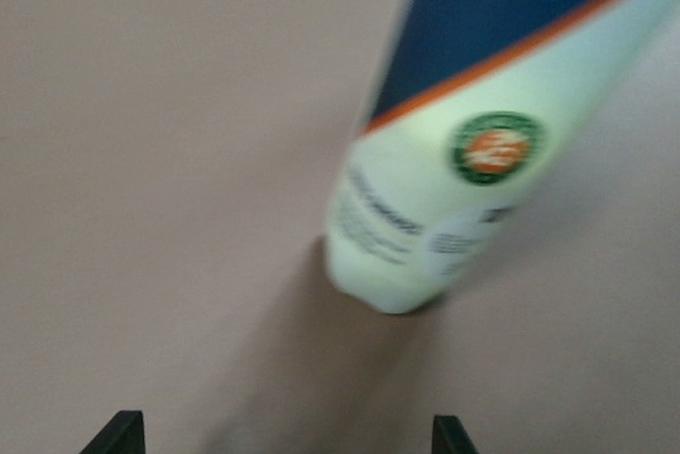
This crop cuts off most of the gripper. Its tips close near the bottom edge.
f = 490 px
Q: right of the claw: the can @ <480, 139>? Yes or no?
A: yes
